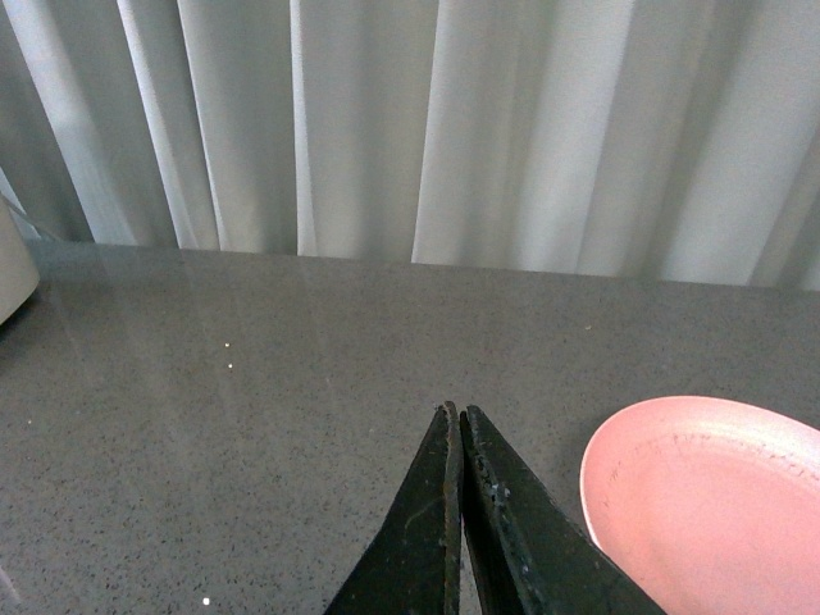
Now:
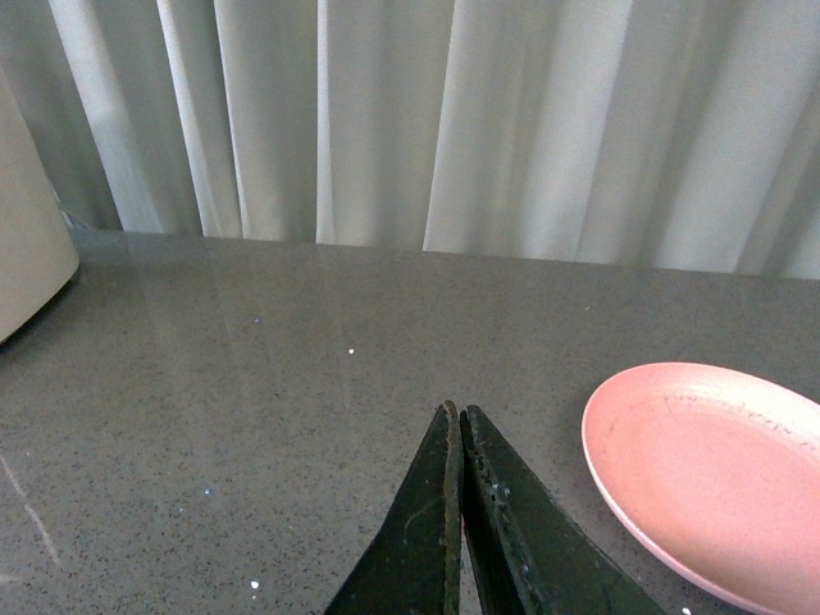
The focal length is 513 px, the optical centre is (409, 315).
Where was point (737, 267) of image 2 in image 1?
[751, 278]
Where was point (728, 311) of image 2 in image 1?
[742, 330]
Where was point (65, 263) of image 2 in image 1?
[24, 280]
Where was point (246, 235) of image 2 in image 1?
[223, 246]
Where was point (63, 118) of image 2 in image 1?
[26, 123]
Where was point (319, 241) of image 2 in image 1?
[301, 253]
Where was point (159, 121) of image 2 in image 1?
[127, 125]
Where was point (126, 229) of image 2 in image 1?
[97, 242]
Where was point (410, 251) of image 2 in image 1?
[398, 264]
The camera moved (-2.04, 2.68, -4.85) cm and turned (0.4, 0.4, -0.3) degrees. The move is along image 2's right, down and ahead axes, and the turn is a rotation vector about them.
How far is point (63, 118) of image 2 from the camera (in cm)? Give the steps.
Match in image 1: (26, 123)
Lens distortion: small
With the camera's turn undone = (26, 123) rotated by (-0.4, -0.4, 0.3) degrees = (22, 124)
Shift in x = 22 - 63 = -41 px
Pixels from centre = 22 - 409 = -387 px
Depth = (focal length * move right - pixels from centre * move ahead) / shift = (513 * (-2.04) - (-387) * (-4.85)) / (-41) = (-1046.52 - 1876.95) / (-41) = -2923.47 / (-41) = 71.3 cm
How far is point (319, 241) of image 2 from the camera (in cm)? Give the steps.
Match in image 1: (301, 253)
Lens distortion: small
With the camera's turn undone = (301, 253) rotated by (-0.4, -0.4, 0.3) degrees = (298, 256)
Shift in x = 298 - 319 = -21 px
Pixels from centre = 298 - 409 = -111 px
Depth = (focal length * move right - pixels from centre * move ahead) / shift = (513 * (-2.04) - (-111) * (-4.85)) / (-21) = (-1046.52 - 538.35) / (-21) = -1584.87 / (-21) = 75.5 cm
